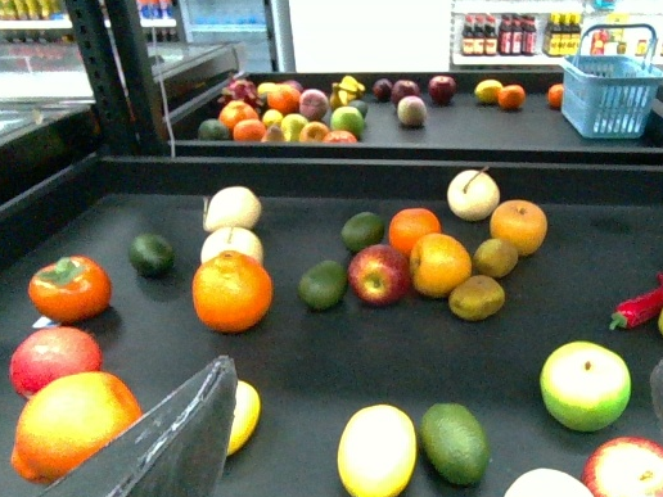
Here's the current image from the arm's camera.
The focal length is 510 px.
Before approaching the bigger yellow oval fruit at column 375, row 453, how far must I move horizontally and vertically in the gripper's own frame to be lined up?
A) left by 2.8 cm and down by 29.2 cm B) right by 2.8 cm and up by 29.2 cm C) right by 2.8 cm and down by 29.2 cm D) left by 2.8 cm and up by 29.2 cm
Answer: A)
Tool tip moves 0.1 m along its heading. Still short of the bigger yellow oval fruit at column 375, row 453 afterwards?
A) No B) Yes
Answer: B)
